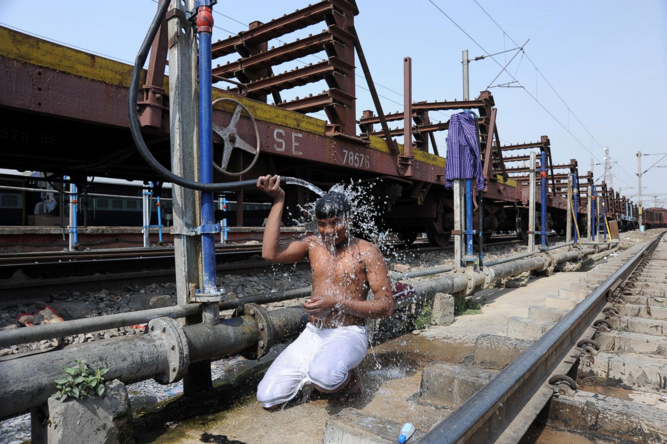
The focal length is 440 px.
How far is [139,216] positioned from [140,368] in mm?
16153

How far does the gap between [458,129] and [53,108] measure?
15.4 feet

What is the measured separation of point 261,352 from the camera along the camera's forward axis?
2799 millimetres

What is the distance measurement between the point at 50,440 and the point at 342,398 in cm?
147

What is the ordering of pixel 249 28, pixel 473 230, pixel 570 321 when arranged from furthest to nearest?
1. pixel 249 28
2. pixel 473 230
3. pixel 570 321

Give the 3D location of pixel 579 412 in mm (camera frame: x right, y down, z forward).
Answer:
(1107, 856, 1977)

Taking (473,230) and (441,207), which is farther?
(441,207)

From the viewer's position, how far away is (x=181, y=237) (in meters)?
2.68

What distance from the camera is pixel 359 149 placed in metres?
7.00

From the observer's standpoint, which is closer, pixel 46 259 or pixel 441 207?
pixel 46 259

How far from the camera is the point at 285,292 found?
3.29 meters

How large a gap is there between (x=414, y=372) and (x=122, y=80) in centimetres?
367

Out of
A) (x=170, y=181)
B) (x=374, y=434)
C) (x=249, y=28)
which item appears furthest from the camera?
(x=249, y=28)

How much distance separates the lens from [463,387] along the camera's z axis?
2309mm

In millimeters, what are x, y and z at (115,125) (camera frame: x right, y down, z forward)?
(-2061, -913, 4145)

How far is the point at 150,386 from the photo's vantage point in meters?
3.07

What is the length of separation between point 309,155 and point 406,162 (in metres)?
2.76

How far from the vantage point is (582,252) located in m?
10.8

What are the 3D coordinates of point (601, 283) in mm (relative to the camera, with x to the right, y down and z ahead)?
(3044, 700, 4980)

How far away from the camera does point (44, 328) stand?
2047 millimetres

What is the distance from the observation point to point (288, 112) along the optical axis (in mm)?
5801

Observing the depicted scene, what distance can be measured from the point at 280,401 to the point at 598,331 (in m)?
2.45

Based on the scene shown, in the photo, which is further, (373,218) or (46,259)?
(373,218)
